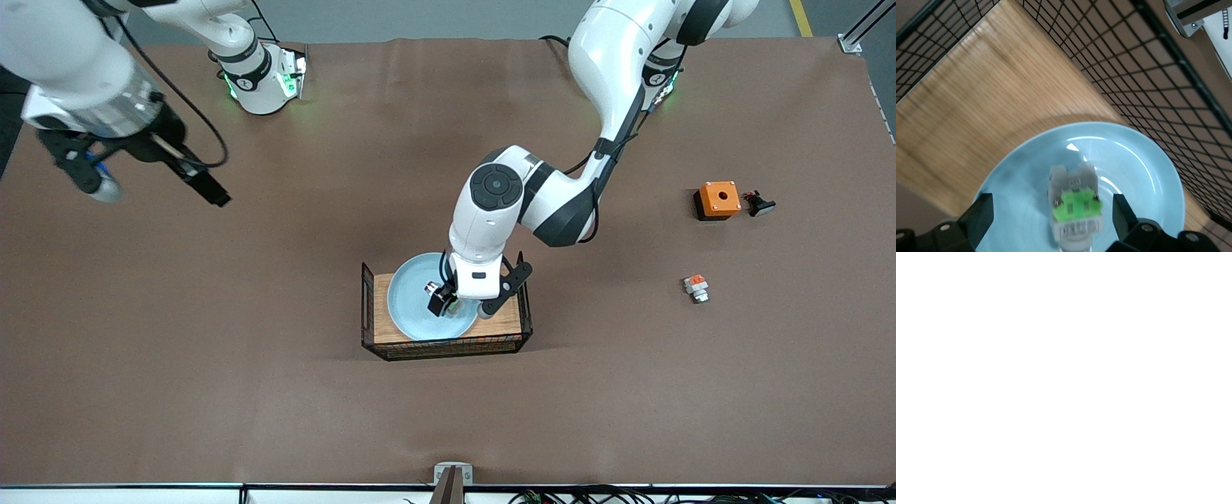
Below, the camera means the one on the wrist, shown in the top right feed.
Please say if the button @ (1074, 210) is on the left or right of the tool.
right
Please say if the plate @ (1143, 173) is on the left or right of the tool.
right
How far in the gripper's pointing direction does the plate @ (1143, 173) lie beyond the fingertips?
21 millimeters
